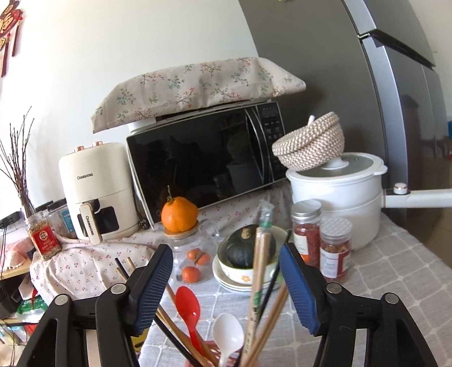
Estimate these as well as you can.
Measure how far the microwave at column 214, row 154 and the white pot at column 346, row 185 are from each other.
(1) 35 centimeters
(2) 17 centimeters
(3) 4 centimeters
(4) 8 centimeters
(1)
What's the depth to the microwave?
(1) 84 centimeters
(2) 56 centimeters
(2)
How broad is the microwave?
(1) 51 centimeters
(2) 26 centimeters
(2)
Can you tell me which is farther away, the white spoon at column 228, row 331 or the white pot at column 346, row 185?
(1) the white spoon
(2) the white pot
(2)
